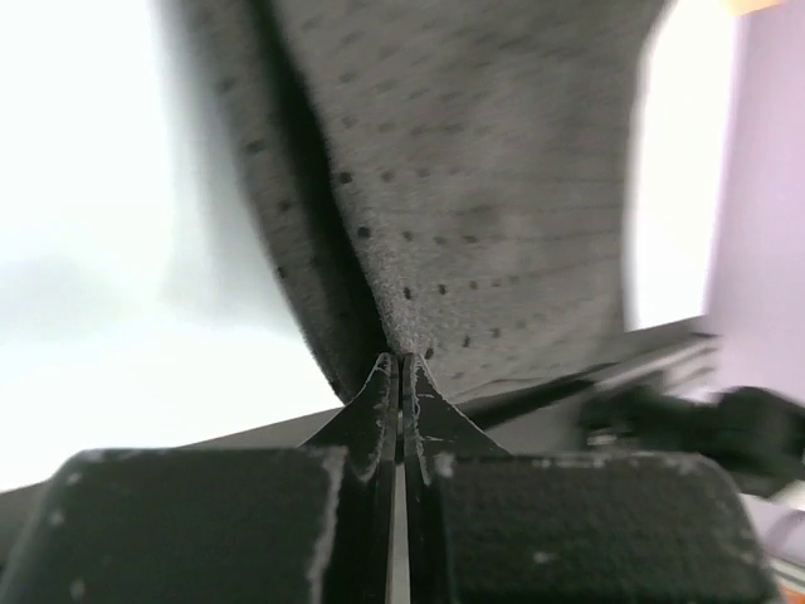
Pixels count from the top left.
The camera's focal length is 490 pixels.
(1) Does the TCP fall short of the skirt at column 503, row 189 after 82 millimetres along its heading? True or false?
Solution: true
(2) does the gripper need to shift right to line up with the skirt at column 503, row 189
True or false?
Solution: true
